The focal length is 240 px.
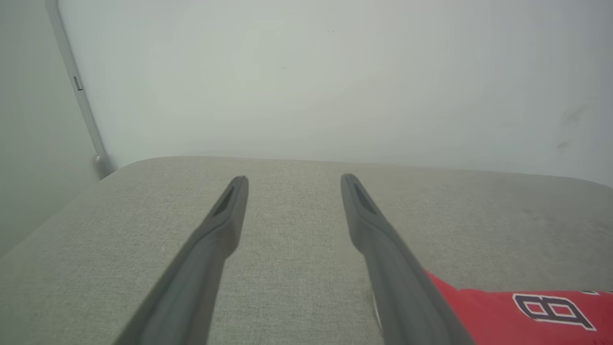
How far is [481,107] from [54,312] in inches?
34.57

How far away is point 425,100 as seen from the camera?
0.62m

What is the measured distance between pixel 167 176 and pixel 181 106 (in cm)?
31.6

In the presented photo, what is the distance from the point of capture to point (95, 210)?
0.32 m

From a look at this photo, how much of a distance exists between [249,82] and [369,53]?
0.31 m

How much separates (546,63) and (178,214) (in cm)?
89.7

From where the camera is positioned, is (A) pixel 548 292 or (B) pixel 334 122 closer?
(A) pixel 548 292

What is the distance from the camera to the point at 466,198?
15.03 inches

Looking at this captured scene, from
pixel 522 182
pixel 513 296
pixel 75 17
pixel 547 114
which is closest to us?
pixel 513 296

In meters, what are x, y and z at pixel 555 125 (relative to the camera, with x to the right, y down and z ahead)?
(0.731, -0.115, 0.652)

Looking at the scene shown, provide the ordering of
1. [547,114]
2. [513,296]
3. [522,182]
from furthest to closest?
[547,114], [522,182], [513,296]

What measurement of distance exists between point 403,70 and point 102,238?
668mm

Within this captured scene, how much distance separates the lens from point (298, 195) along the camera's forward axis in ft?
1.19

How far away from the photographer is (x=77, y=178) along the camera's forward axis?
2.038 ft

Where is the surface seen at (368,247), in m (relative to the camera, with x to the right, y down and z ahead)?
(0.020, 0.026, 0.075)

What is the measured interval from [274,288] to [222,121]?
53.6 centimetres

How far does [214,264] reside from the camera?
6.8 cm

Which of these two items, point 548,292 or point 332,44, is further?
point 332,44

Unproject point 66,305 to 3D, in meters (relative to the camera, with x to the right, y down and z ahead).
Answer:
(-0.218, 0.129, 0.198)

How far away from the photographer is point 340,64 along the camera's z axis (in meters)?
0.58

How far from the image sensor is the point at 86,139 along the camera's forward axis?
2.107 ft

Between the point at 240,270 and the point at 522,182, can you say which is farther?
the point at 522,182

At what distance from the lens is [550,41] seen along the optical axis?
550mm
